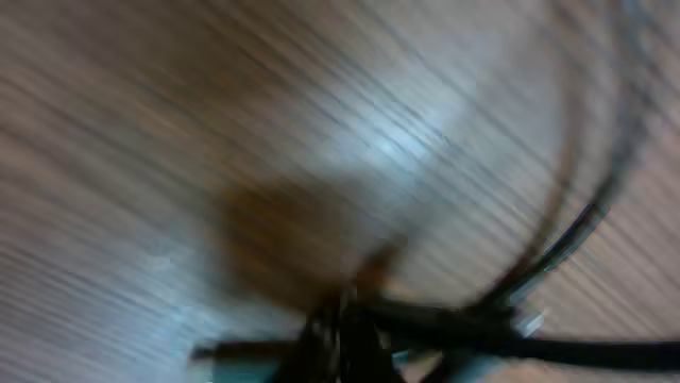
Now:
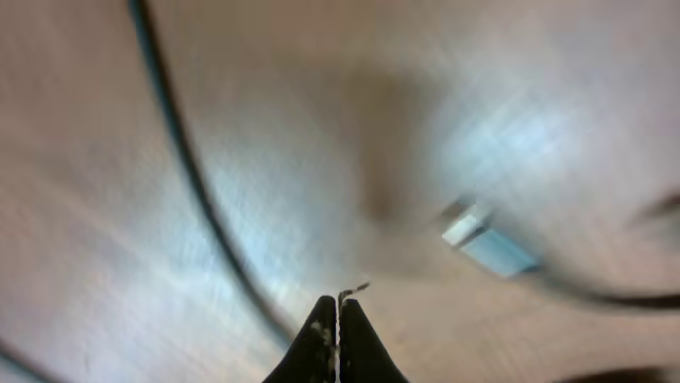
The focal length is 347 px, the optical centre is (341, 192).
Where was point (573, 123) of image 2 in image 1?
[159, 231]
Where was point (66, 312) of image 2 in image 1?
out of view
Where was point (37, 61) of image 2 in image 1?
out of view
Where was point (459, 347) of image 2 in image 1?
out of view
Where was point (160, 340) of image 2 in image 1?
out of view
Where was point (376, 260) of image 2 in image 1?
out of view
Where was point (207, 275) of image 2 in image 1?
out of view
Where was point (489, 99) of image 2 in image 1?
[49, 238]
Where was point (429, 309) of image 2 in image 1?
out of view
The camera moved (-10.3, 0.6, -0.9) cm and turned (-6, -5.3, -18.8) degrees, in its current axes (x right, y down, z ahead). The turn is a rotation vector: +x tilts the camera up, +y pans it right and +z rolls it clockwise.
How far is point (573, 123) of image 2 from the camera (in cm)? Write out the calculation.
In image 1: (159, 231)
Lens distortion: small
Corrected for the turn = (159, 231) rotated by (6, 5.3, 18.8) degrees = (200, 141)
Shift in x = 200 - 573 = -373 px
Pixels from centre = 200 - 341 = -141 px
Depth = (focal length * move right - pixels from centre * move ahead) / shift = (347 * (-10.3) - (-141) * (-0.9)) / (-373) = (-3574.1 - 126.9) / (-373) = -3701 / (-373) = 9.9 cm
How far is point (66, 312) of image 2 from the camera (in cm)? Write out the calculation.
In image 1: out of view, so can't triangulate
Depth ≈ 14.3 cm
